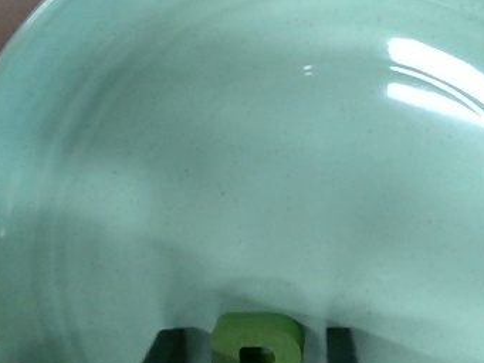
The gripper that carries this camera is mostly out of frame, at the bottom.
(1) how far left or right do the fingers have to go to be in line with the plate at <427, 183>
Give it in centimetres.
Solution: Roughly 4.7 centimetres right for the plate at <427, 183>.
